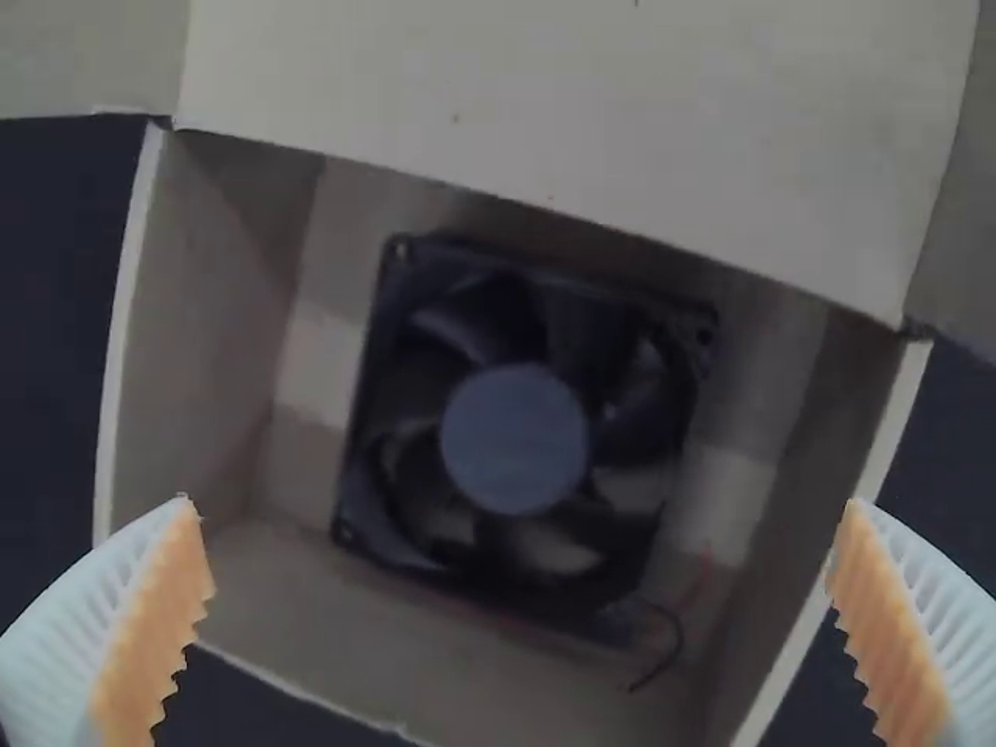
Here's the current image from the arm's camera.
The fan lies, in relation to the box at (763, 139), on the left side of it in the image.
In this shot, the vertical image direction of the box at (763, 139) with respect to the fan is up.
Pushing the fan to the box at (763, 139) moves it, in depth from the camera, closer
